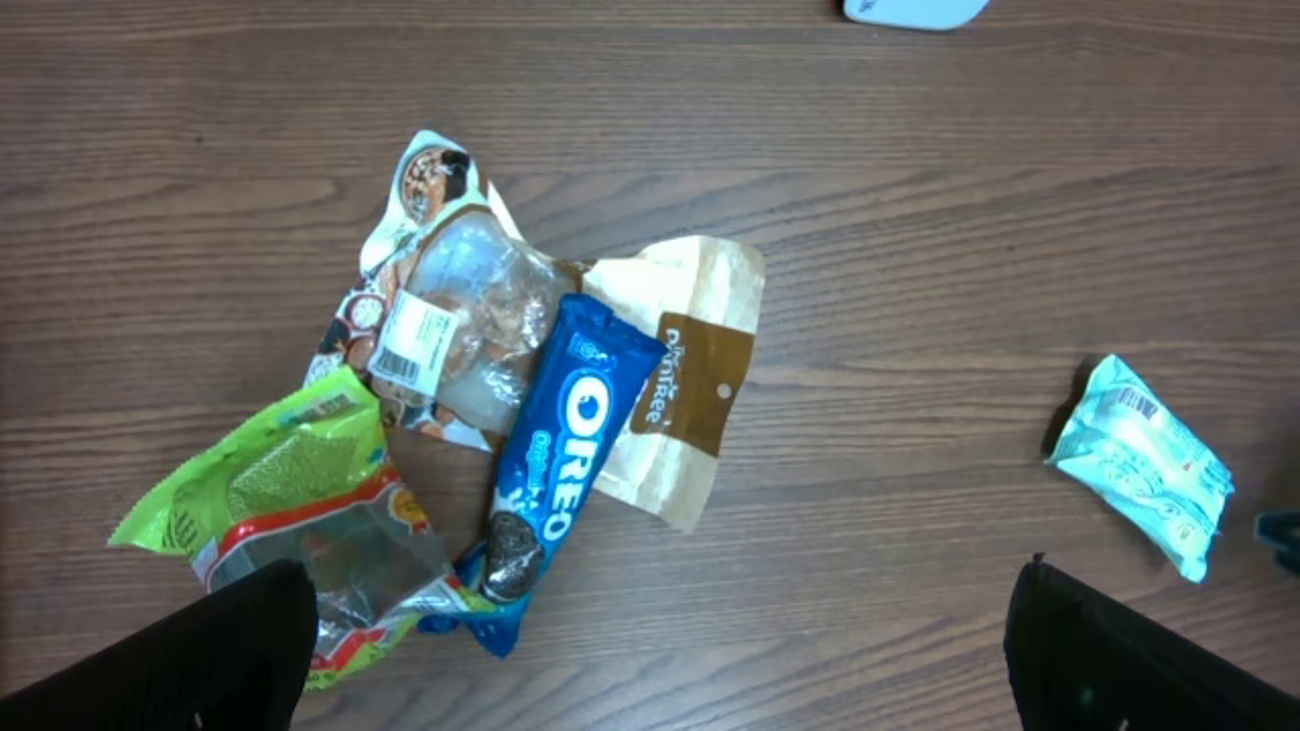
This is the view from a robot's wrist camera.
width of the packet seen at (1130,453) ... 6.8 cm
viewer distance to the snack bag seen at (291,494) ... 30.9 cm
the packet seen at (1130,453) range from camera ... 39.9 cm
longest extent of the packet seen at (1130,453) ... 11.0 cm
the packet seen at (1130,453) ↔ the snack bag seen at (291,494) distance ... 47.1 cm
